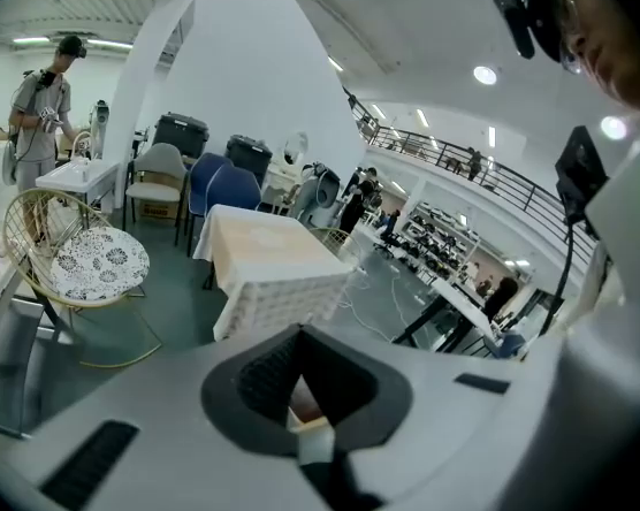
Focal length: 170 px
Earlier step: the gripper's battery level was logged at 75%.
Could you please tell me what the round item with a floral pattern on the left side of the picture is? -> It is a chair with a yellowish wire frame and a black-and-white floral seat.
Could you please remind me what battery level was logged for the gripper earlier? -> The gripper's battery level was logged at 75%.
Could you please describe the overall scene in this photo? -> The photo shows a large, bright indoor space with white walls, a grey-green floor and an upper level behind a dark railing. There are tables and assorted chairs in the room, and several people are around, including one standing on the left in a cap. Part of a person's face is visible close to the camera at the upper right.
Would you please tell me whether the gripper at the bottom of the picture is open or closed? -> It looks closed, or nearly so.
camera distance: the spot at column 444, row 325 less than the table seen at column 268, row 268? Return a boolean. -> false
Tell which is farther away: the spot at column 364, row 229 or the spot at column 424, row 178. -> Comparing the spot at column 424, row 178 and the spot at column 364, row 229, the more distant object is the spot at column 364, row 229.
